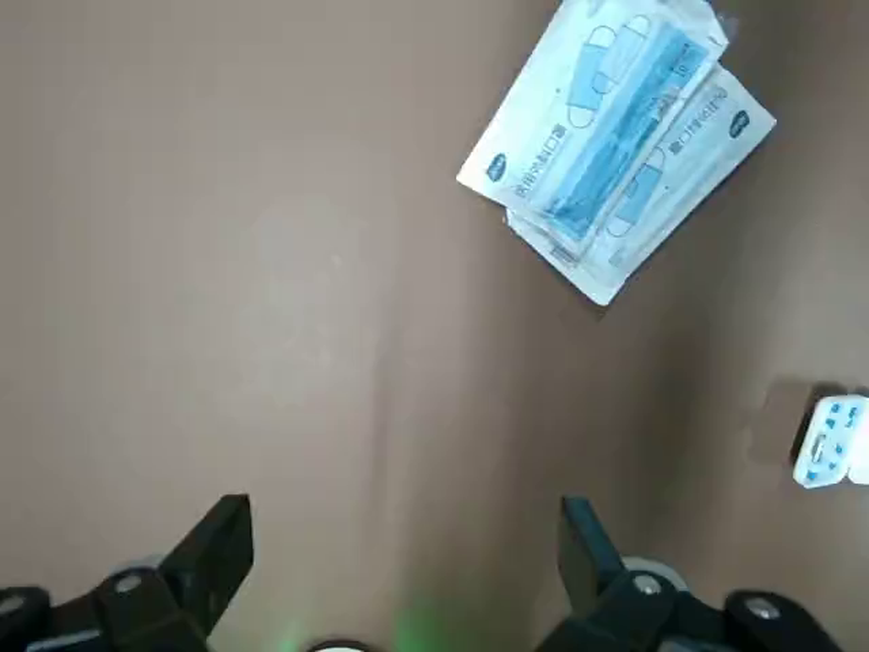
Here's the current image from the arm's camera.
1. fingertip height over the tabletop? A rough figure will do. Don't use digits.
four hundred fourteen millimetres
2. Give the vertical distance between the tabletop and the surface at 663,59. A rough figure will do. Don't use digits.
twenty-four millimetres
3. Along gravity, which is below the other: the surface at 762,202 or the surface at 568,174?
the surface at 762,202
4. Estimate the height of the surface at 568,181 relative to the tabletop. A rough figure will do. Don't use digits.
twenty-two millimetres
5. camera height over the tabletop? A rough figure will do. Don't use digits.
five hundred forty-nine millimetres
